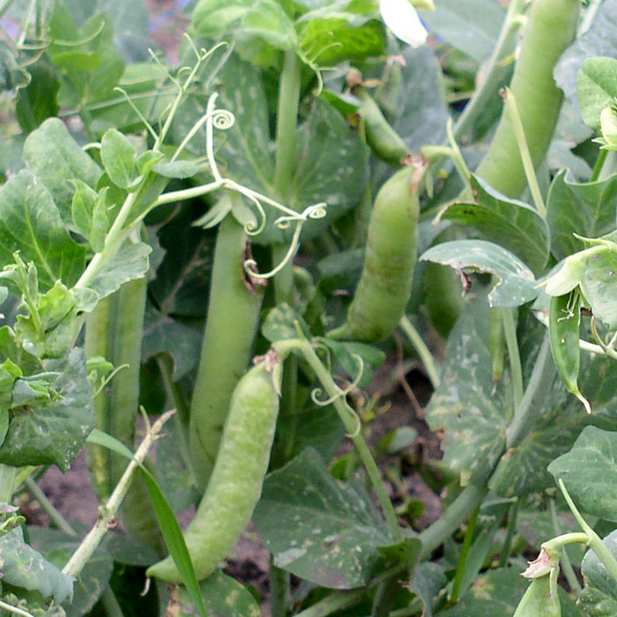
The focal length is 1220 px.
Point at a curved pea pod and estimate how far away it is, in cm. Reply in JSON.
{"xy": [233, 474], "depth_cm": 36.9}
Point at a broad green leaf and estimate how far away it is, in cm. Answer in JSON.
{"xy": [469, 399], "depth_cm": 40.1}
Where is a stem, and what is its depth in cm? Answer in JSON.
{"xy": [353, 435], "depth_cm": 39.3}
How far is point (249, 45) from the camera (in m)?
0.410
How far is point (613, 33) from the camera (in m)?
0.378
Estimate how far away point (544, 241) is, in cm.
35.9
